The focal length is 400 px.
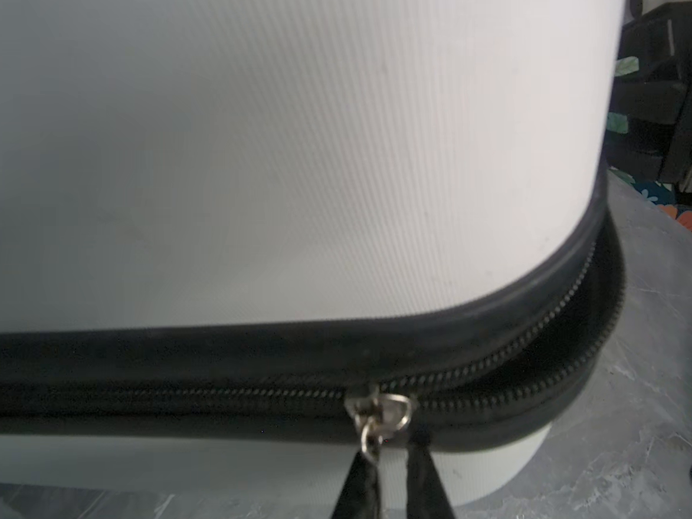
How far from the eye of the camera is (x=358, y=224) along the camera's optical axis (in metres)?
0.06

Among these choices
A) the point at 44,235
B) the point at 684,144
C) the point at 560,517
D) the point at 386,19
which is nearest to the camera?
the point at 386,19

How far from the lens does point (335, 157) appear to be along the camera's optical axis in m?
0.05

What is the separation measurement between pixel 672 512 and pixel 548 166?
1.421ft

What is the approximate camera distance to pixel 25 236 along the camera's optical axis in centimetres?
6.8

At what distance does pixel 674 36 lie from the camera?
0.16 m

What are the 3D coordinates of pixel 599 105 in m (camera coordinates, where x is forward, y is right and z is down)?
(0.064, 0.045, -0.026)

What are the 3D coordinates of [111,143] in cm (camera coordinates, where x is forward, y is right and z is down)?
(5.6, -3.0, -1.4)

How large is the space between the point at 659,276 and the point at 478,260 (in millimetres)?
570

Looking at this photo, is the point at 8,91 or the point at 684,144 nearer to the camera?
the point at 8,91

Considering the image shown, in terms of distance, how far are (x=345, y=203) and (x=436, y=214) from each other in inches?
0.55

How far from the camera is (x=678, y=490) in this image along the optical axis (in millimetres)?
336

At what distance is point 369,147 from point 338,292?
2.8 centimetres

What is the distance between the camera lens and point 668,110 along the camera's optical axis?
0.16 meters

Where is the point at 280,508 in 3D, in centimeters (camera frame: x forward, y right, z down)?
(29.6, -4.3, 16.4)

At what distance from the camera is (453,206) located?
59 millimetres

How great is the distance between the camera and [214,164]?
0.183ft

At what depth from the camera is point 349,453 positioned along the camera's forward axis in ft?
0.34

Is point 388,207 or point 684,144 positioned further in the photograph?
point 684,144

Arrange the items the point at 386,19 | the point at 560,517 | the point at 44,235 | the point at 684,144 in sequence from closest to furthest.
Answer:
the point at 386,19, the point at 44,235, the point at 684,144, the point at 560,517

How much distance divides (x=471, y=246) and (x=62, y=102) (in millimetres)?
60

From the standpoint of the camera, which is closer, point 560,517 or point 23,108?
point 23,108
